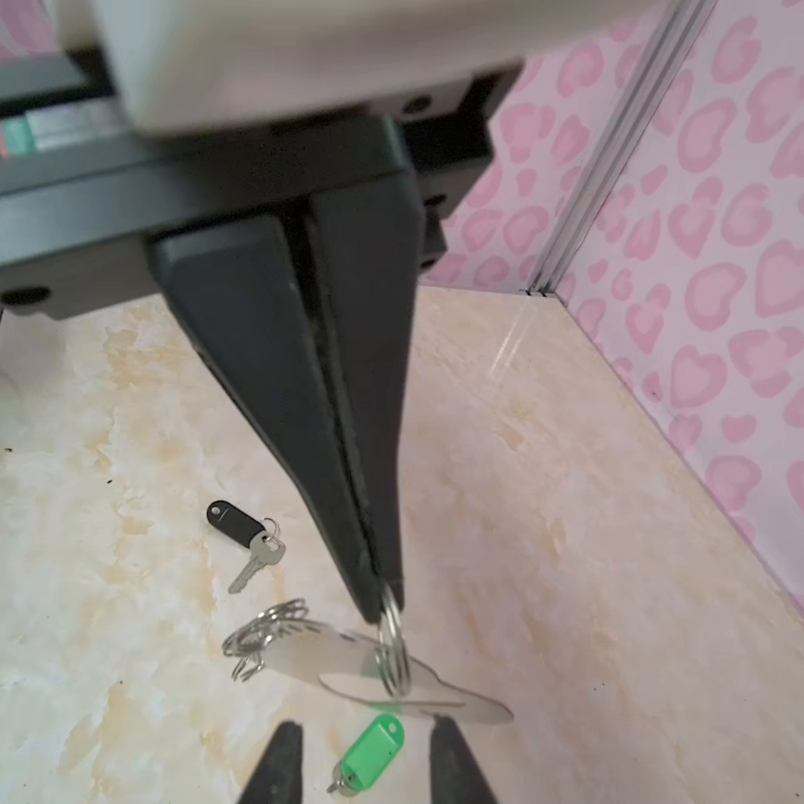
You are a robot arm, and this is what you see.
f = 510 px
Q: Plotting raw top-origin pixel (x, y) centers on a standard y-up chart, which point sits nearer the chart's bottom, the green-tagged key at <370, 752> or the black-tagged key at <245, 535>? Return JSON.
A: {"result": "the black-tagged key"}
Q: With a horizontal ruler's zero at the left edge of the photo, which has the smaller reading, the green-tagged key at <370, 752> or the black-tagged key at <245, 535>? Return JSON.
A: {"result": "the black-tagged key"}
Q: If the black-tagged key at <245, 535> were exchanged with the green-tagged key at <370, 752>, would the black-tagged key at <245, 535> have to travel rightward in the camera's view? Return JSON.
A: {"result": "yes"}
